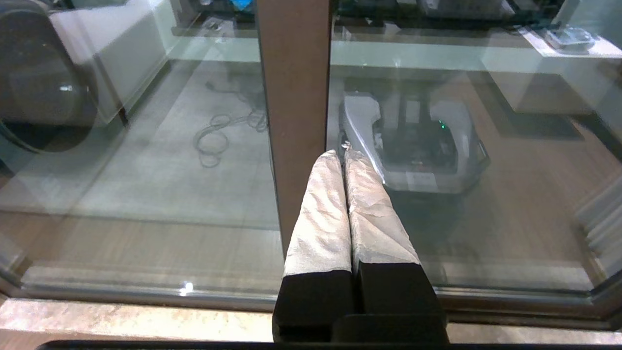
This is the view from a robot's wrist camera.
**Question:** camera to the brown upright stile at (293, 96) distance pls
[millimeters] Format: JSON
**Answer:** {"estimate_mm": 153}

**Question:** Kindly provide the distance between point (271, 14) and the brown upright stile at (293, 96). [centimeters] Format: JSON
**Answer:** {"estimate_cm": 3.8}

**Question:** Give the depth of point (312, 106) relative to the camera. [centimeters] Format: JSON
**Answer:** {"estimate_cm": 15.8}

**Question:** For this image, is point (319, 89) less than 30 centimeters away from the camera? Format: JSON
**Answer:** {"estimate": true}

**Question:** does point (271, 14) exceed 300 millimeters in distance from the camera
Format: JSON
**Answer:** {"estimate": false}

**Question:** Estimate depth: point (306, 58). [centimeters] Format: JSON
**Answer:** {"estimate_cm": 13.9}

